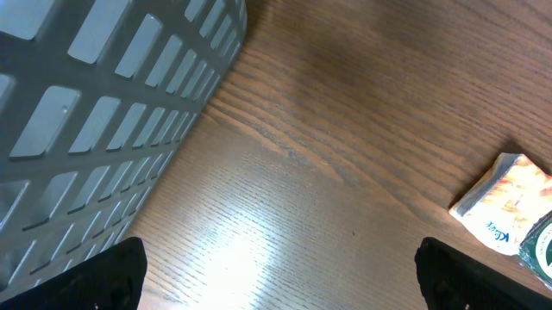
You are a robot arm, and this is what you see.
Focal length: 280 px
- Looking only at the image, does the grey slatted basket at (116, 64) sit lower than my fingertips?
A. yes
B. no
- B.
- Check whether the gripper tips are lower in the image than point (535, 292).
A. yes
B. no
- B.
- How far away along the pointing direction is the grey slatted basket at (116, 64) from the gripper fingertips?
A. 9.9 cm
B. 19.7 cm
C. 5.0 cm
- C.
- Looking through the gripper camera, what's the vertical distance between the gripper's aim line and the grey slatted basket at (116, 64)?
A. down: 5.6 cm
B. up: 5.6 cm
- B.
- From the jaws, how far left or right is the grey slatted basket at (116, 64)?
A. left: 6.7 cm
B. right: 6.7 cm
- A.
